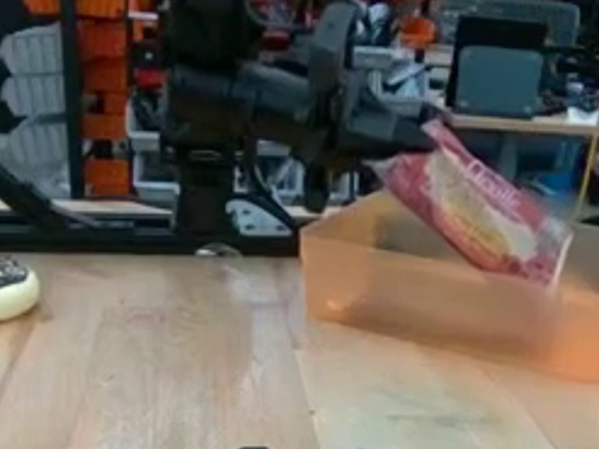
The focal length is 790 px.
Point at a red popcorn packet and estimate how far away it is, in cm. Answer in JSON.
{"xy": [491, 219], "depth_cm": 57.7}
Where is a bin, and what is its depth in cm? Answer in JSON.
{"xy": [394, 282], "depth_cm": 58.7}
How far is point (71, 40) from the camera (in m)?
2.531
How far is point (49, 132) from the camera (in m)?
2.796
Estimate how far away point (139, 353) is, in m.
0.560
